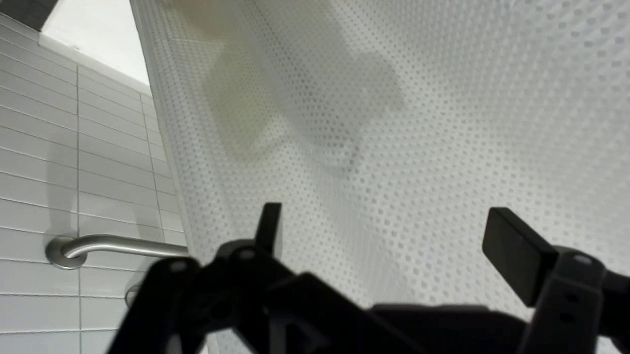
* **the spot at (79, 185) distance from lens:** 39 in
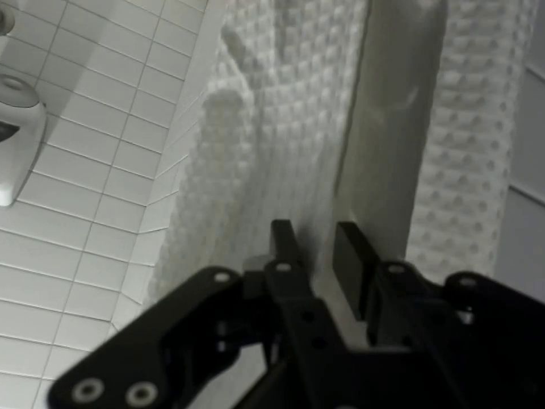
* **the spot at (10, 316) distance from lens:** 37 in
